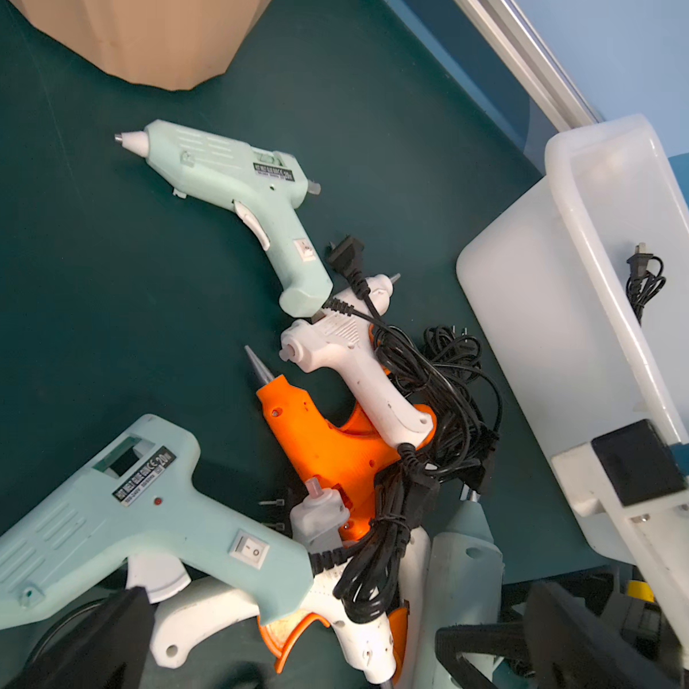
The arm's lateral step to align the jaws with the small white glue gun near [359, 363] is 1 cm to the right.
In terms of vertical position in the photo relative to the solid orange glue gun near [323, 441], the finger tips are further down.
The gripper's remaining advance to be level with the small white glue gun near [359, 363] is 15 cm.
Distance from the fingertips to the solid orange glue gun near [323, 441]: 13 cm.
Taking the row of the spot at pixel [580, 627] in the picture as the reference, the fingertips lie above it.
